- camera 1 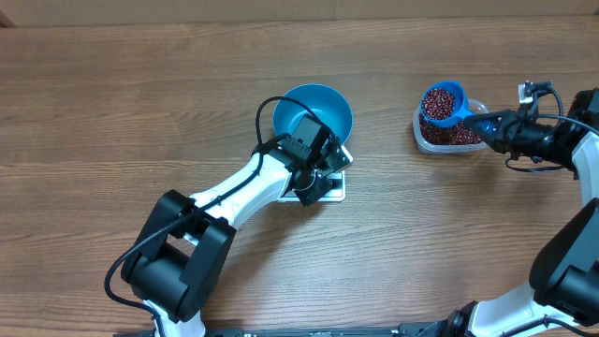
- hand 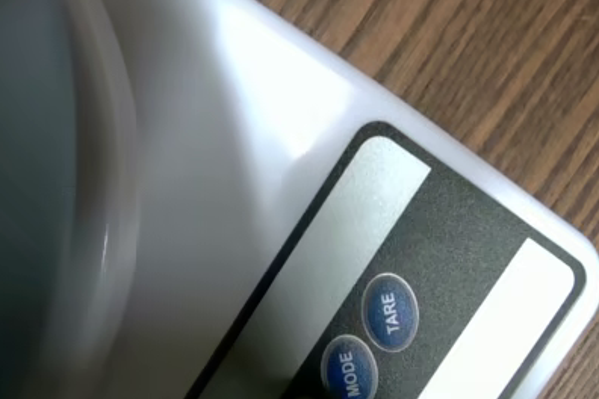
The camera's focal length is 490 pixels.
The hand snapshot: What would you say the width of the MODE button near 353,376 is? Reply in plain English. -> roughly 1.4 cm
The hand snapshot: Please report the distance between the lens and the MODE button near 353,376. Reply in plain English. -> It's roughly 9.7 cm from the lens.
